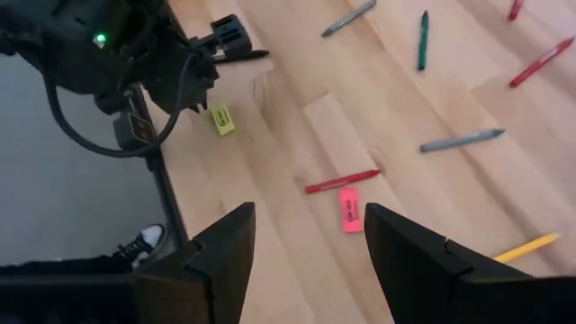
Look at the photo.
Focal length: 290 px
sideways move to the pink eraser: 6 centimeters right
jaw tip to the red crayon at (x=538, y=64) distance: 37 centimeters
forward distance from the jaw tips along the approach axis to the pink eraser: 20 centimeters
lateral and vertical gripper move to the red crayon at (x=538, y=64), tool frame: 27 centimeters right, then 5 centimeters up
